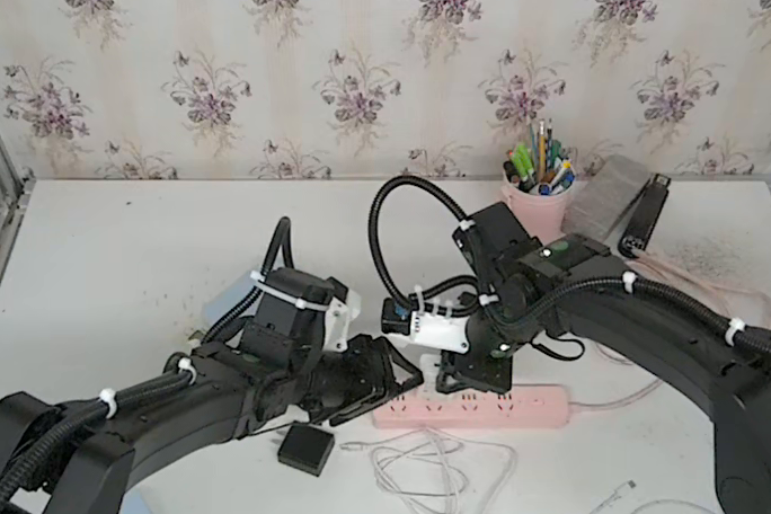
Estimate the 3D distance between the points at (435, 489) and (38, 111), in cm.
75.3
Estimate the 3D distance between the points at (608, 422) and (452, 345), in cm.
25.7
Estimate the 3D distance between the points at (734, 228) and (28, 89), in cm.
100.5
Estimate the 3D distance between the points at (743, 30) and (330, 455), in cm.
76.3
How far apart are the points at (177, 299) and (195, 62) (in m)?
0.320
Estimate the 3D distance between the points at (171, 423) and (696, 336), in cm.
37.0
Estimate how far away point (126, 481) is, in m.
0.502
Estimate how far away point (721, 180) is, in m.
1.246
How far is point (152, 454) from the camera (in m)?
0.562
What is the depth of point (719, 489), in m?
0.561
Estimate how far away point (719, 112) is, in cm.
119.0
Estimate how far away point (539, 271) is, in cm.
68.9
